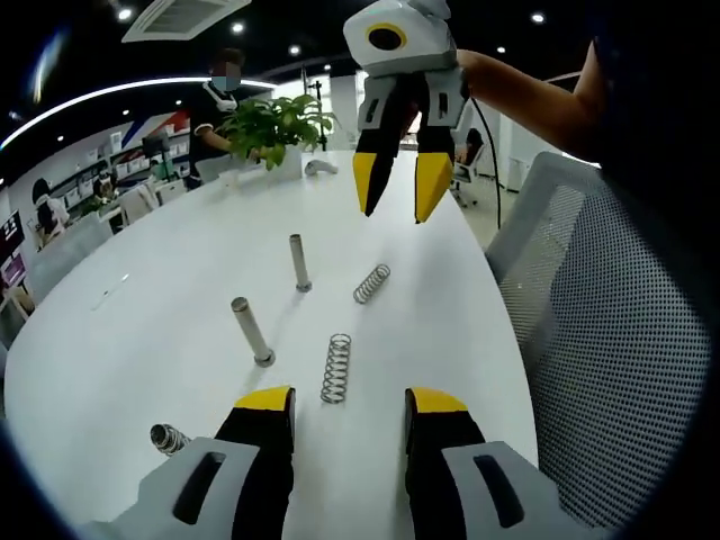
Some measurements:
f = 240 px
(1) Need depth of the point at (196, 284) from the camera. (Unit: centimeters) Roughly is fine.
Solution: around 25 cm
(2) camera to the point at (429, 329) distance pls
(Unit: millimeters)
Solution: around 187 mm
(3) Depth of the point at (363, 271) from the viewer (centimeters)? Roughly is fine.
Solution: around 26 cm
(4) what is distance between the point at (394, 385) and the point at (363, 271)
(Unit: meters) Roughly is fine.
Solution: around 0.14 m
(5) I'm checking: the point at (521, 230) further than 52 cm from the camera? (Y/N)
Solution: N
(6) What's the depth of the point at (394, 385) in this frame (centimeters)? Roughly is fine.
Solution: around 15 cm
